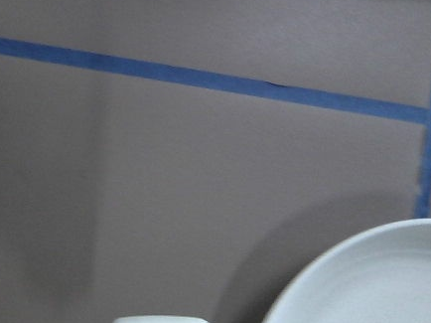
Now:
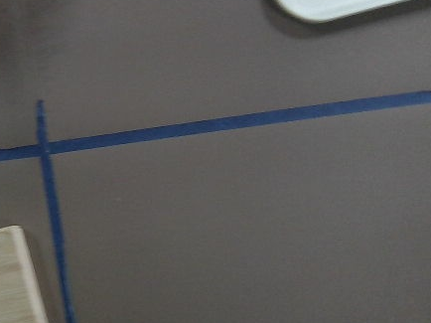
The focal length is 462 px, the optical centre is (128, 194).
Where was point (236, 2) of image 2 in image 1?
out of view
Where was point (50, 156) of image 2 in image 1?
out of view
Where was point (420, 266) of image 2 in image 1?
[193, 302]
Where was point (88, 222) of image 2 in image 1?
out of view
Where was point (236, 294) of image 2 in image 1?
out of view
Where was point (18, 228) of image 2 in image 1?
out of view
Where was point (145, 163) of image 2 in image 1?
out of view
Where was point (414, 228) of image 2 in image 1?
[199, 249]
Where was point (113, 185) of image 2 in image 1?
out of view
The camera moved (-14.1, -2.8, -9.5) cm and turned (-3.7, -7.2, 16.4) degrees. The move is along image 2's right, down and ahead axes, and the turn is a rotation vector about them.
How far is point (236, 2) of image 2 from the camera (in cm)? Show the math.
Same point in image 1: out of view, so can't triangulate
Depth by eye ≈ 36.0 cm
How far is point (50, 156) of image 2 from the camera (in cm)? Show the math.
Same point in image 1: out of view, so can't triangulate
Depth by eye ≈ 37.6 cm
